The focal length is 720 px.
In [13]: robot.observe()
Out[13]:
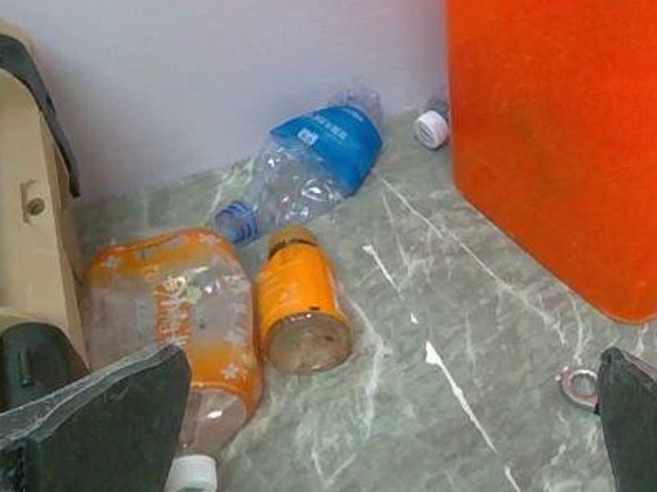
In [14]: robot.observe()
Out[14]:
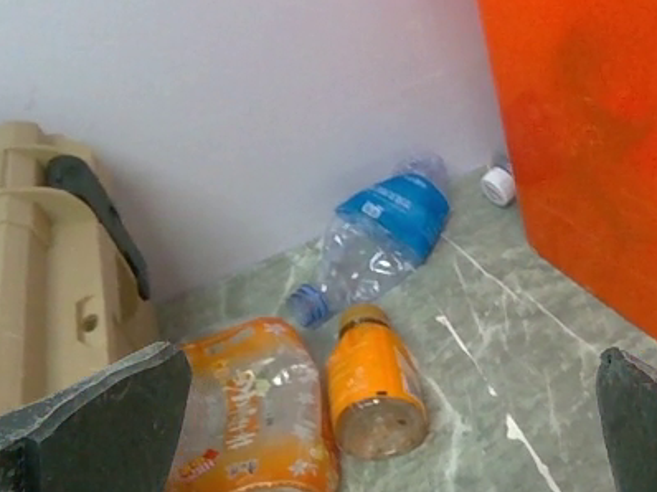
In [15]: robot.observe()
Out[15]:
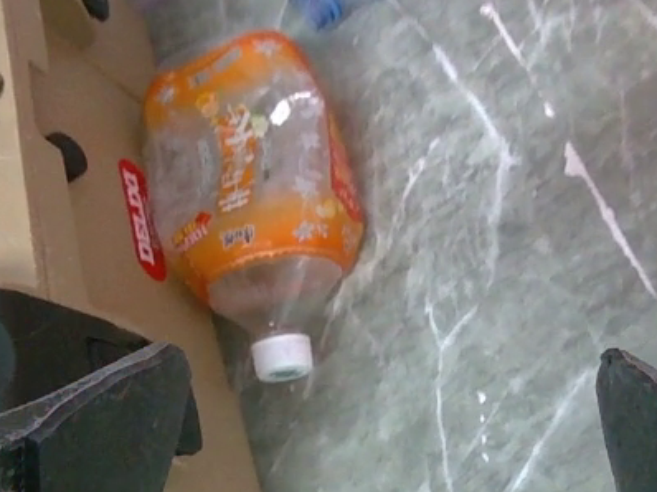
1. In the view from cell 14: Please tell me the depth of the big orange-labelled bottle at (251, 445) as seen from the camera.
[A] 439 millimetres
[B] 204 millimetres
[A]
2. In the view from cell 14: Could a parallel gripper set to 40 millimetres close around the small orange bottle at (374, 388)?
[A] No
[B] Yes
[A]
